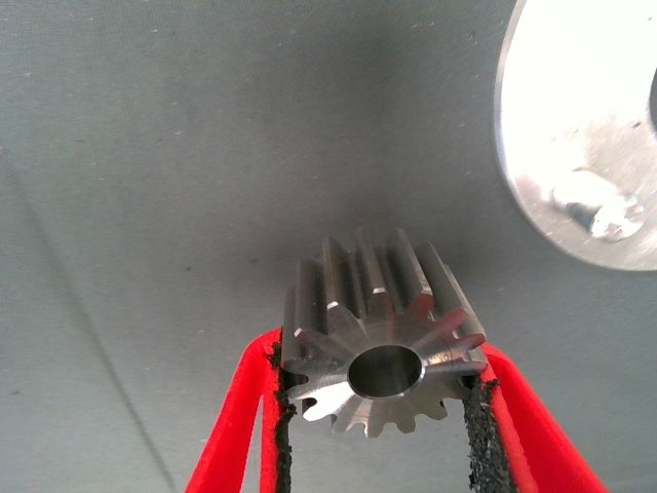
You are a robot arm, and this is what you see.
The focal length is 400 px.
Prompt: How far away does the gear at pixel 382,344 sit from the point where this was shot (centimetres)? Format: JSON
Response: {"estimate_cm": 7.7}

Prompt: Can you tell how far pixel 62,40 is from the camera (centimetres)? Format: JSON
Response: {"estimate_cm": 10.7}

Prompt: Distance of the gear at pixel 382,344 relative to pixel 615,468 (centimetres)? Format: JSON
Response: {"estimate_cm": 23.2}

